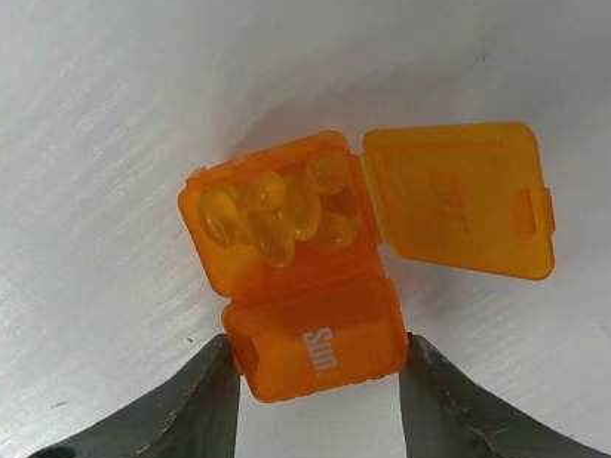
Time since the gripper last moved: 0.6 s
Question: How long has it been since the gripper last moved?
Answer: It has been 0.6 s since the gripper last moved.

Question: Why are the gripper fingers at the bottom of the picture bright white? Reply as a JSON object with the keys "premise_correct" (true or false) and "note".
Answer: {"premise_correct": false, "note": "The gripper fingers are black, not bright white."}

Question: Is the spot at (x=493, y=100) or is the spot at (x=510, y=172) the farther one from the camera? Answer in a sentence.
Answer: Of the spot at (x=493, y=100) and the spot at (x=510, y=172), the one sitting further away is the spot at (x=493, y=100).

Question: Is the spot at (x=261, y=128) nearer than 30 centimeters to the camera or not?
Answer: yes

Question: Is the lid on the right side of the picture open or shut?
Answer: The lid on the right is open.

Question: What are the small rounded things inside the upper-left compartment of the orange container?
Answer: Translucent oval capsules

